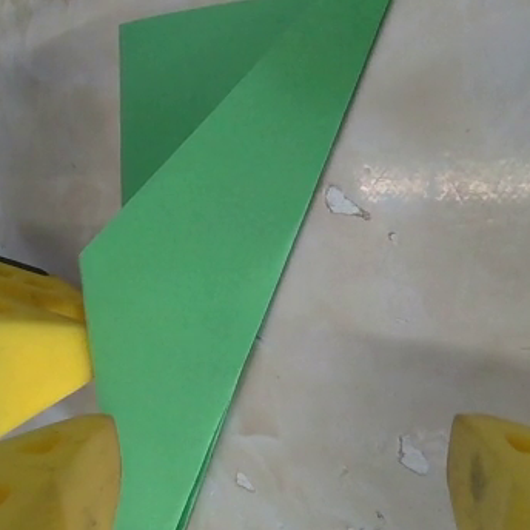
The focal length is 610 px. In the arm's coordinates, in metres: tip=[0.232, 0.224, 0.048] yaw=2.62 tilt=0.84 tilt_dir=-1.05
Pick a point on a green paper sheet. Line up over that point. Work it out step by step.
Green paper sheet: at (238, 90)
Where the gripper would land: (420, 382)
Gap right in the image ≈ -0.042 m
Gap up in the image ≈ 0.061 m
Image right, in the arm's axes = (cos(yaw), sin(yaw)) = (cos(2.62), sin(2.62)) = (-0.867, 0.498)
Image up, in the arm's axes = (-sin(yaw), cos(yaw)) = (-0.498, -0.867)
Move = gap right × image right + gap up × image up = -0.042 × (-0.867, 0.498) + 0.061 × (-0.498, -0.867) = (0.006, -0.074) m
Target = tip + move = (0.232, 0.224) + (0.006, -0.074) = (0.238, 0.150) m
Distance to move = √(0.006² + (-0.074)²) = 0.074 m
Lined up already (within 0.02 m)? 0.074 ≥ 0.02, so no
